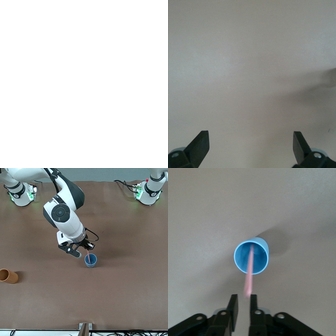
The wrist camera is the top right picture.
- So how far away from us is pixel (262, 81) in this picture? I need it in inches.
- roughly 24.4 inches
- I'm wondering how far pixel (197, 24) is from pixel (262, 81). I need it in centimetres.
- roughly 35.9 centimetres
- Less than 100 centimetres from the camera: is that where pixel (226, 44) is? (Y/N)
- Y
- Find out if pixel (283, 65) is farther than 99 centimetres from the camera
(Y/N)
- N
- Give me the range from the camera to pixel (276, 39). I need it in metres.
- roughly 0.599 metres
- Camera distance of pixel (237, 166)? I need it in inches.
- roughly 26.1 inches
